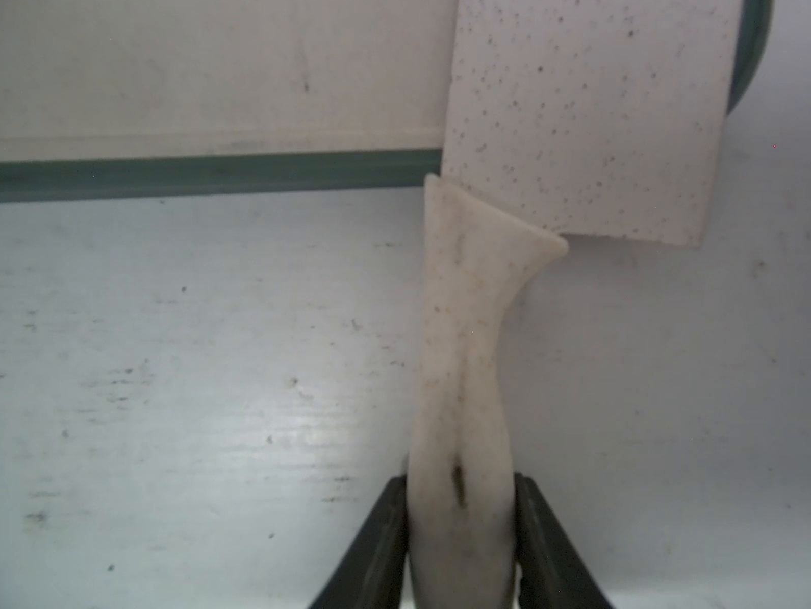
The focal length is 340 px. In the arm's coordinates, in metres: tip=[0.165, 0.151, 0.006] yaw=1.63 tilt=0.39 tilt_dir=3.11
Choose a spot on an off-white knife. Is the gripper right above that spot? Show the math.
Off-white knife: pixel (590, 89)
Going straight down, the gripper lands at: (453, 497)
Error right in the picture: about 0.031 m
Error up in the picture: about 0.098 m
Picture right, in the arm's axes = (cos(yaw), sin(yaw)) = (cos(1.63), sin(1.63)) = (-0.059, 0.998)
Picture up, in the arm's axes = (-sin(yaw), cos(yaw)) = (-0.998, -0.059)
Move = error right * picture right + error up * picture up = 0.031 * (-0.059, 0.998) + 0.098 * (-0.998, -0.059) = (-0.100, 0.025) m
New position = tip + move = (0.165, 0.151) + (-0.100, 0.025) = (0.065, 0.176) m
Length of the move = sqrt((-0.100)^2 + 0.025^2) = 0.103 m
Lined up (within 0.02 m)? 0.103 >= 0.02, so no
